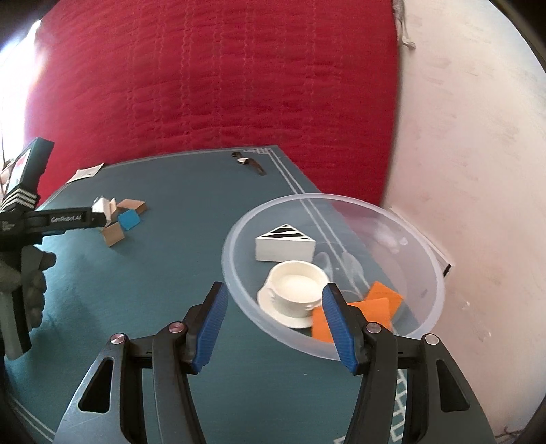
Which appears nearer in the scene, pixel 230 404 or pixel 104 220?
pixel 230 404

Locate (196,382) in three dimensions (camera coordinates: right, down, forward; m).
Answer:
(-0.055, 0.108, 0.116)

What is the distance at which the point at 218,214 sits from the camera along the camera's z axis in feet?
0.99

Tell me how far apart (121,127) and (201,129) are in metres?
0.30

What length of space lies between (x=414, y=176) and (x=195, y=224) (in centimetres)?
79.1

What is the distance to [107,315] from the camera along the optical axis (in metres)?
0.15

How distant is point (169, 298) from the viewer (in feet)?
0.58

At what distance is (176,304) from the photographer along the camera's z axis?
17.1cm

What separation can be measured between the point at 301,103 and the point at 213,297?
0.69m

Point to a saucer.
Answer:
(282,317)

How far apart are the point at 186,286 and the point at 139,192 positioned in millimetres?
297

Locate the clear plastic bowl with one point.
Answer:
(423, 246)

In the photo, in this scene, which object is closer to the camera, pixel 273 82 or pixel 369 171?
pixel 273 82

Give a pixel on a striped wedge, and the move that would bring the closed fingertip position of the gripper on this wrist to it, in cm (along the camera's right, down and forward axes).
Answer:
(285, 244), offset (1.2, -2.4, 8.1)

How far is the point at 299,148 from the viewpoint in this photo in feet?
2.24

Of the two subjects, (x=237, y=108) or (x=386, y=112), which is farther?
(x=386, y=112)

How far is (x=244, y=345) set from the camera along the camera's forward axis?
14.5cm

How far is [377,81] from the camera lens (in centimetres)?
57.0

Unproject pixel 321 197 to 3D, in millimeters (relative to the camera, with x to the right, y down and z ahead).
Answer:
(68, -47, 284)

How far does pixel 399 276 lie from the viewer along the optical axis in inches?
8.13
